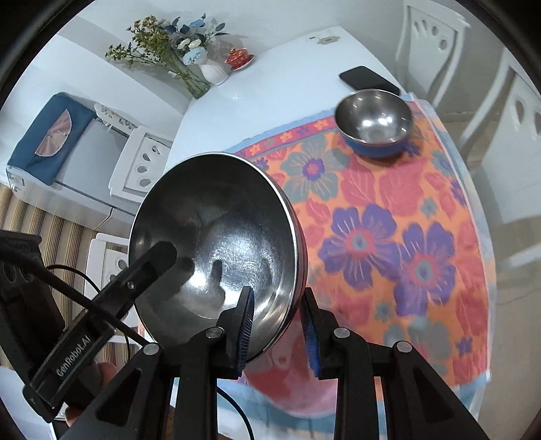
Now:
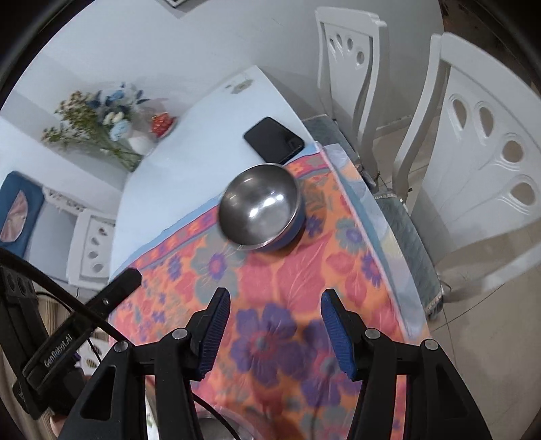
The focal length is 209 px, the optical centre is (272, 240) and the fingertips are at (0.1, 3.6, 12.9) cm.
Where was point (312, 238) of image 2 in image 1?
[412, 158]
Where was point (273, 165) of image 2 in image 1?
[388, 93]
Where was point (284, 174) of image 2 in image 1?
[399, 102]
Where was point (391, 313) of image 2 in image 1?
[472, 231]
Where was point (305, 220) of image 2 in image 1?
[405, 143]
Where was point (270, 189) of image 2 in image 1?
[382, 110]
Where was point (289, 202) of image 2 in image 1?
[399, 123]
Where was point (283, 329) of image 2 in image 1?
[383, 229]
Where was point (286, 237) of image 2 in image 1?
[393, 148]
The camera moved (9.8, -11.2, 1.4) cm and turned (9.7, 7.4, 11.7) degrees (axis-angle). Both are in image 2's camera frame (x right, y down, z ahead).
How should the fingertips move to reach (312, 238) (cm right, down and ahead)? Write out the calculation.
Same point in image 1: (412, 158)
Lens distortion: too large to triangulate
Depth: about 27.4 cm
Right of the camera = (x - centre x) * depth / focal length = (312 - 272) * 27.4 / 209 = 5.2 cm
Down from the camera = (y - centre y) * depth / focal length = (238 - 240) * 27.4 / 209 = -0.3 cm
Offset = (right, down, depth) - fingertips = (5.2, -0.3, 27.4) - (0.1, 3.6, 12.9) = (5.1, -3.9, 14.5) cm
Is that point where the fingertips would close? no
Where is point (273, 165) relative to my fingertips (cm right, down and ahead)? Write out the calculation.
Same point in image 1: (388, 93)
Lens distortion: too large to triangulate
Depth: about 26.2 cm
Right of the camera: about 0.1 cm
Down from the camera: about -9.8 cm
Offset = (right, down, depth) - fingertips = (0.1, -9.8, 26.2) - (0.1, 3.6, 12.9) = (0.0, -13.4, 13.3) cm
Is that point where the fingertips would close? no
